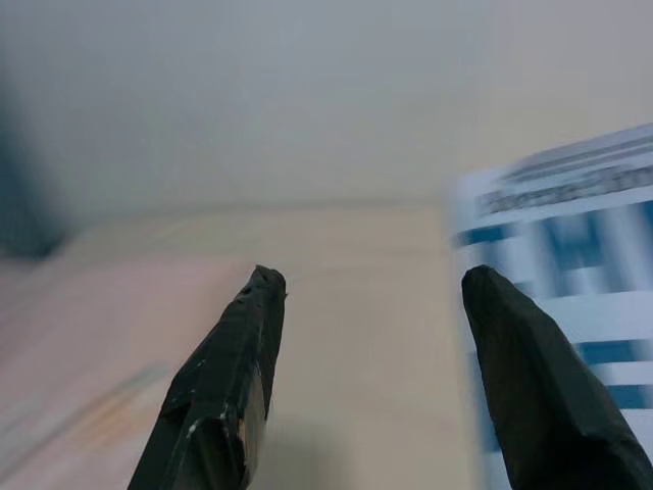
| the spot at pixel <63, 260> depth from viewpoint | 80.0 cm. |
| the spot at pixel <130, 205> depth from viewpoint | 86.5 cm. |
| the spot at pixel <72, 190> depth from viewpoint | 83.8 cm. |
